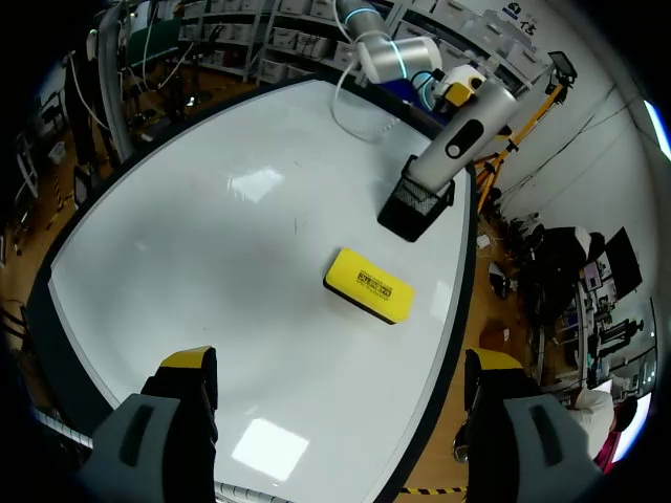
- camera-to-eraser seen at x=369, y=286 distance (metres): 0.27
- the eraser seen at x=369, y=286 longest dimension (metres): 0.12
